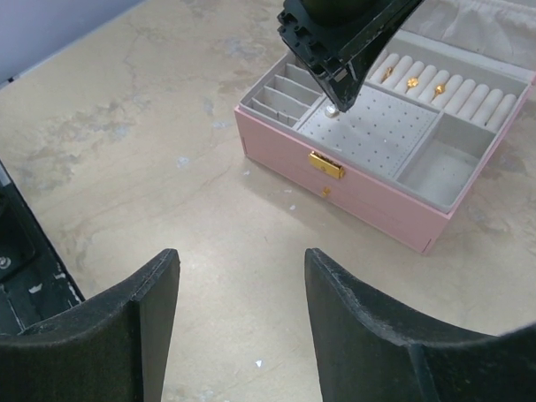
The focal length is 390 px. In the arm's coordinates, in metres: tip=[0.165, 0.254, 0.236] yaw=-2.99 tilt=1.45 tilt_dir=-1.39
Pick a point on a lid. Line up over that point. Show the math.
Lid: pixel (509, 29)
Going straight down, the gripper lands at: (283, 365)
Offset right in the image ≈ 0.231 m
Offset up in the image ≈ 0.267 m
Image right, in the arm's axes = (cos(yaw), sin(yaw)) = (cos(-2.99), sin(-2.99)) = (-0.989, -0.151)
Image up, in the arm's axes = (-sin(yaw), cos(yaw)) = (0.151, -0.989)
Move = offset right * image right + offset up * image up = 0.231 * (-0.989, -0.151) + 0.267 * (0.151, -0.989) = (-0.188, -0.299) m
Target = tip + move = (0.165, 0.254) + (-0.188, -0.299) = (-0.023, -0.045) m
Length of the move = sqrt((-0.188)^2 + (-0.299)^2) = 0.353 m
Lined up already (within 0.02 m)? 0.353 >= 0.02, so no
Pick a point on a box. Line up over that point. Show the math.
Box: pixel (390, 157)
Going straight down, the gripper lands at: (283, 365)
Offset right in the image ≈ 0.109 m
Offset up in the image ≈ 0.158 m
Image right, in the arm's axes = (cos(yaw), sin(yaw)) = (cos(-2.99), sin(-2.99)) = (-0.989, -0.151)
Image up, in the arm's axes = (-sin(yaw), cos(yaw)) = (0.151, -0.989)
Move = offset right * image right + offset up * image up = 0.109 * (-0.989, -0.151) + 0.158 * (0.151, -0.989) = (-0.084, -0.173) m
Target = tip + move = (0.165, 0.254) + (-0.084, -0.173) = (0.081, 0.081) m
Length of the move = sqrt((-0.084)^2 + (-0.173)^2) = 0.192 m
Lined up already (within 0.02 m)? 0.192 >= 0.02, so no
